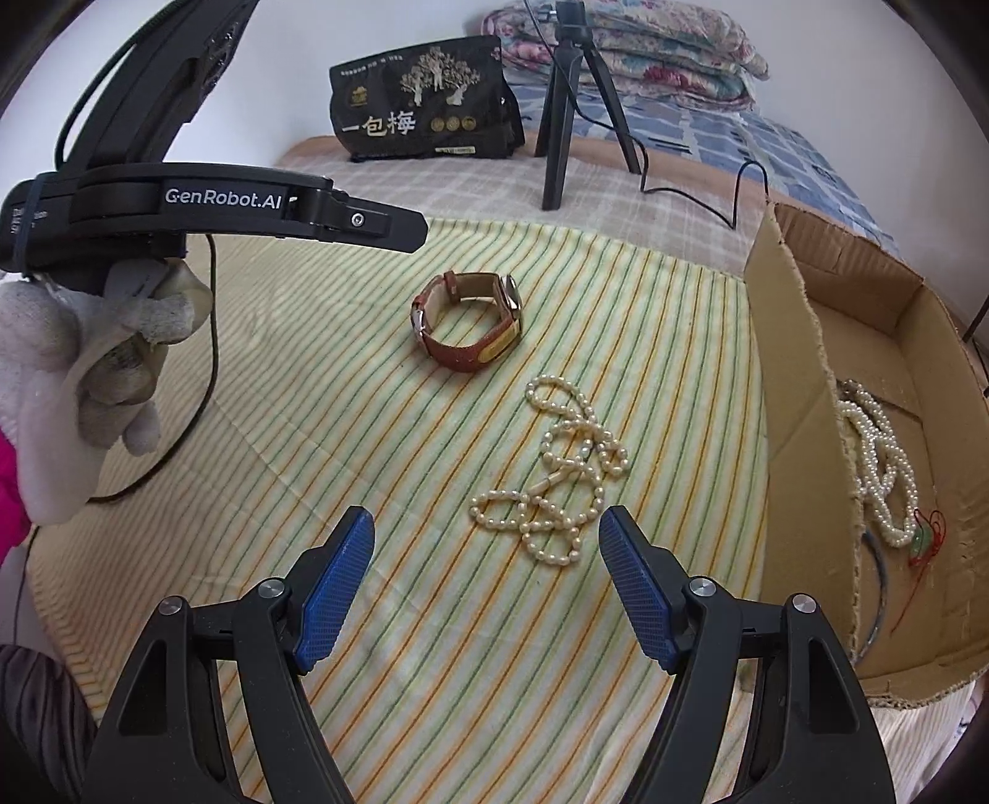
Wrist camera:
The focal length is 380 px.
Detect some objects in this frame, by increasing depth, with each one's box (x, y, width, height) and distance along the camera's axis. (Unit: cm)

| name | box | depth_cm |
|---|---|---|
| pearl necklace | [469, 375, 161, 192] | 14.8 |
| brown leather watch | [411, 272, 111, 100] | 20.0 |

